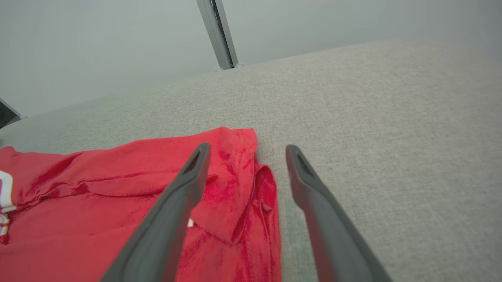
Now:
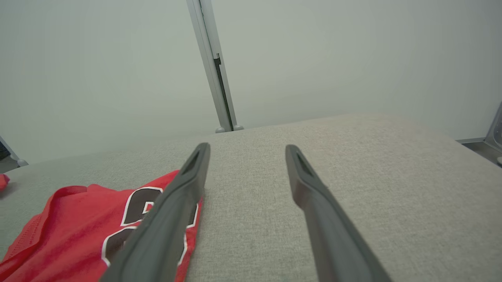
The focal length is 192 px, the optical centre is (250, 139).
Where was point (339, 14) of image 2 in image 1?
out of view
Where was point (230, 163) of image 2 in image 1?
[220, 106]
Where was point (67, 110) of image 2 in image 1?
[50, 58]
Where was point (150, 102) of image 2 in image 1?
[136, 41]
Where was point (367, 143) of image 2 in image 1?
[404, 75]
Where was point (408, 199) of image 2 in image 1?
[461, 150]
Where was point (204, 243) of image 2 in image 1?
hidden
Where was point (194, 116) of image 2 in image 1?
[188, 55]
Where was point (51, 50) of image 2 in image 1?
out of view
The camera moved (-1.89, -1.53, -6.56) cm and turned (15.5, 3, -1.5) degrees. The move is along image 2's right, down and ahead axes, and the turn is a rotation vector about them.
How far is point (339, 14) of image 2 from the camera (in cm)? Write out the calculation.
In image 1: out of view, so can't triangulate
Estimated depth ≈ 54.4 cm
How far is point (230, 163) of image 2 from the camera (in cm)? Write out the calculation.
In image 1: (220, 106)
Lens distortion: small
Corrected for the turn = (220, 106) rotated by (-15.5, -3, 1.5) degrees = (210, 157)
Parallax in x = 210 - 230 = -20 px
Pixels from centre = 210 - 250 = -40 px
Depth = (focal length · move right - pixels from centre · move ahead) / parallax = (192 · (-1.89) - (-40) · (-6.56)) / (-20) = (-362.88 - 262.4) / (-20) = -625.28 / (-20) = 31.3 cm
